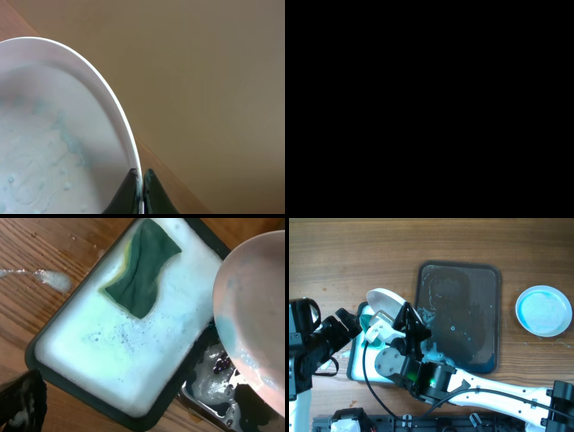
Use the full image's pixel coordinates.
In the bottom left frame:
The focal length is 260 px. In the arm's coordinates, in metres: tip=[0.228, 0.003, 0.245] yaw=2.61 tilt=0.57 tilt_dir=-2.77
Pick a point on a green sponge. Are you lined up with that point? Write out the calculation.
Green sponge: at (144, 267)
Spot straight below the gripper: (102, 313)
Gap right in the image ≈ 0.054 m
Gap up in the image ≈ 0.061 m
Image right, in the arm's axes = (cos(yaw), sin(yaw)) = (cos(2.61), sin(2.61)) = (-0.862, 0.507)
Image up, in the arm's axes = (-sin(yaw), cos(yaw)) = (-0.507, -0.862)
Move = gap right · image right + gap up · image up = 0.054 · (-0.862, 0.507) + 0.061 · (-0.507, -0.862) = (-0.077, -0.025) m
Goal = tip + move = (0.228, 0.003) + (-0.077, -0.025) = (0.151, -0.022) m
Distance to move = √((-0.077)² + (-0.025)²) = 0.081 m
Lined up (within 0.02 m)? 0.081 ≥ 0.02, so no
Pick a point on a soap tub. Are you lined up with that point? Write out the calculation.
Soap tub: at (31, 358)
Spot straight below the gripper: (102, 313)
Gap right in the image ≈ -0.081 m
Gap up in the image ≈ -0.051 m
Image right, in the arm's axes = (cos(yaw), sin(yaw)) = (cos(2.61), sin(2.61)) = (-0.862, 0.507)
Image up, in the arm's axes = (-sin(yaw), cos(yaw)) = (-0.507, -0.862)
Move = gap right · image right + gap up · image up = -0.081 · (-0.862, 0.507) + (-0.051) · (-0.507, -0.862) = (0.096, 0.003) m
Goal = tip + move = (0.228, 0.003) + (0.096, 0.003) = (0.324, 0.006) m
Distance to move = √(0.096² + 0.003²) = 0.096 m
Lined up (within 0.02 m)? 0.096 ≥ 0.02, so no
